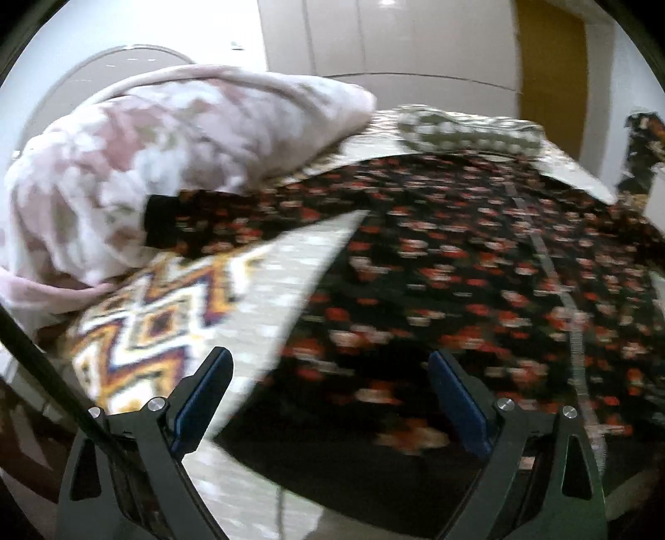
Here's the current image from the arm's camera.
> Looking at this photo, what's the depth of point [388, 122] (centimeters)? Just the number.
92.0
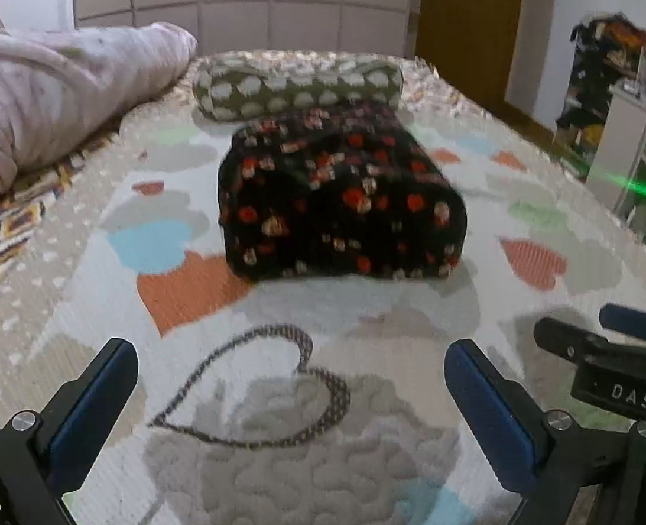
> Looking at this photo, what's the depth of point [336, 129] (centimeters)? Just the number.
38.2
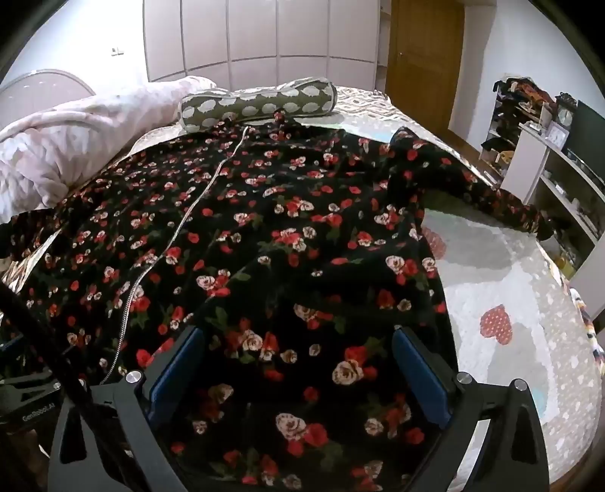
> Looking at this photo, what's the depth of point [288, 150] (centimeters)? Just the number.
34.0
